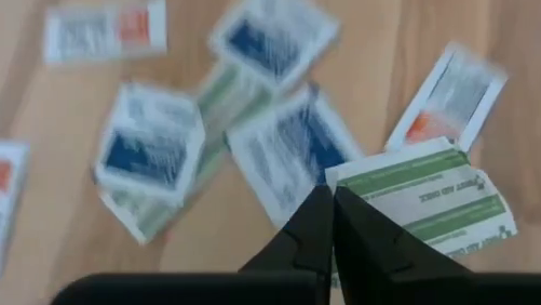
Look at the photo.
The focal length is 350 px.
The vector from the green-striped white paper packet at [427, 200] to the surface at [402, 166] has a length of 1.5 centimeters.
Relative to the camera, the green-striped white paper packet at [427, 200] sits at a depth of 11.9 centimeters.
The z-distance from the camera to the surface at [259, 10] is 17.6 centimeters.
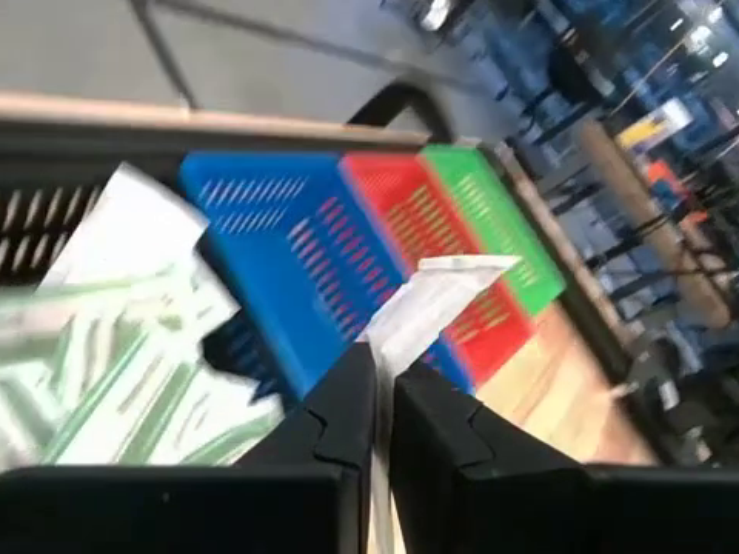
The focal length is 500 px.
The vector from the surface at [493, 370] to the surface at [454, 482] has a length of 23.9 centimeters.
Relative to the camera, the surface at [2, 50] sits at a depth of 126.3 centimeters.
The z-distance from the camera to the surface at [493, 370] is 29.0 centimeters.
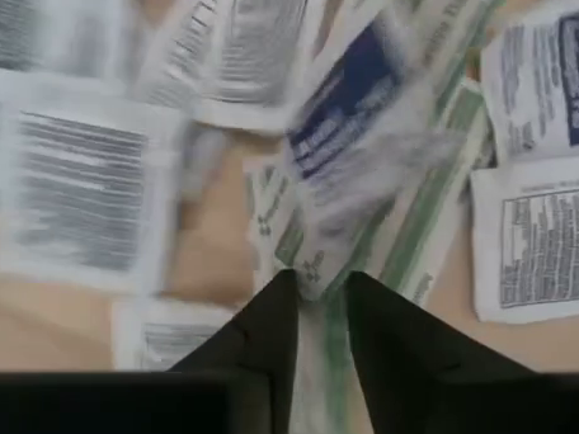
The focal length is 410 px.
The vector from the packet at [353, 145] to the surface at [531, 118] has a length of 5.1 centimeters.
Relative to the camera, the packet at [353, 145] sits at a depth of 11.7 centimeters.
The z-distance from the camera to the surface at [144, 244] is 11.7 centimeters.
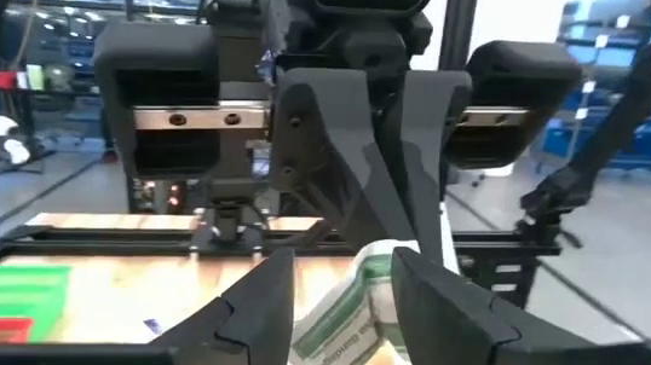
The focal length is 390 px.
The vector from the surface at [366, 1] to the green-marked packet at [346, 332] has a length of 11.8 centimeters.
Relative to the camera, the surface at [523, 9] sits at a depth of 363.5 centimeters.
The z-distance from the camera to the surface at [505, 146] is 19.8 centimeters.
